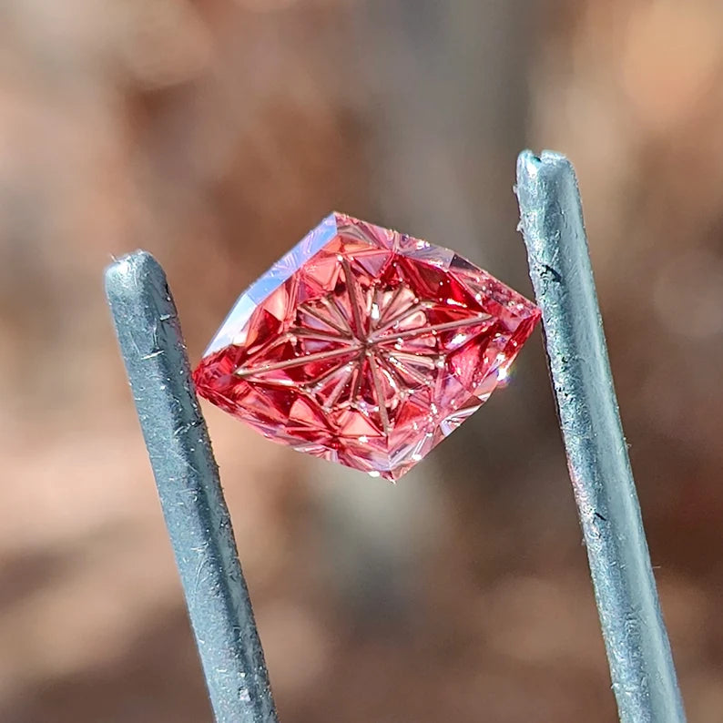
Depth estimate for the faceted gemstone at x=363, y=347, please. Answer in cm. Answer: The camera is 4.1 cm from the faceted gemstone at x=363, y=347.
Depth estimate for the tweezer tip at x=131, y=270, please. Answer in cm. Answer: The camera is 3.8 cm from the tweezer tip at x=131, y=270.
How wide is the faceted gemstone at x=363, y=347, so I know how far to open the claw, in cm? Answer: Close to 0.8 cm.
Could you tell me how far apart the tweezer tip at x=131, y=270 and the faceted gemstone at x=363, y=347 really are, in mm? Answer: It comes to 8 mm.
